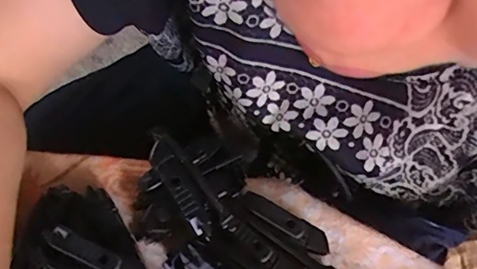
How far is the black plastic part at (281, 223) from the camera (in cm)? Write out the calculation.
Edges: (243, 194), (328, 252)
True size ≈ 6.7 cm
Apparent size = sqrt((328 - 243)^2 + (252 - 194)^2) = 103 px
Focal length ≈ 460 px
Depth = focal length * true size / apparent size = 460 * 6.7 / 103 = 29.9 cm
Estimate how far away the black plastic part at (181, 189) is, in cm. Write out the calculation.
Edges: (152, 133), (216, 231)
True size ≈ 7.3 cm
Apparent size = sqrt((216 - 152)^2 + (231 - 133)^2) = 117 px
Depth = focal length * true size / apparent size = 460 * 7.3 / 117 = 28.7 cm
